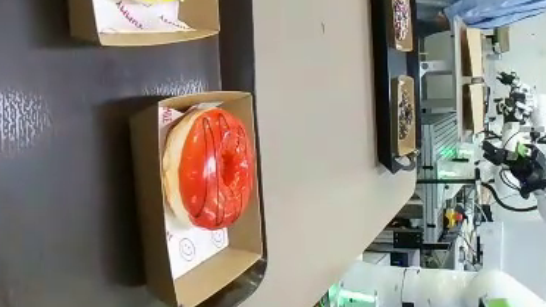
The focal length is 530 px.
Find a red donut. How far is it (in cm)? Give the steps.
Position in the image: (209, 166)
Opposite edges: (208, 110), (208, 228)
Apparent size = 228 − 110 = 118 px
True size ≈ 8.6 cm
Depth = focal length × true size ÷ apparent size = 530 × 8.6 ÷ 118 = 38.6 cm
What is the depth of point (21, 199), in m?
0.254
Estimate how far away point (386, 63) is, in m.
0.902
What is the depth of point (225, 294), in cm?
42.8
